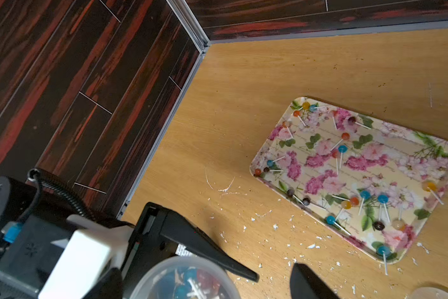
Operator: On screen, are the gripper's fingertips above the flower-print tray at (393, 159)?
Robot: no
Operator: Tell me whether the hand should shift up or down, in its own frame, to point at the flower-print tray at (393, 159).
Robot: down
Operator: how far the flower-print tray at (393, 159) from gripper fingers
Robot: approx. 44.3 centimeters
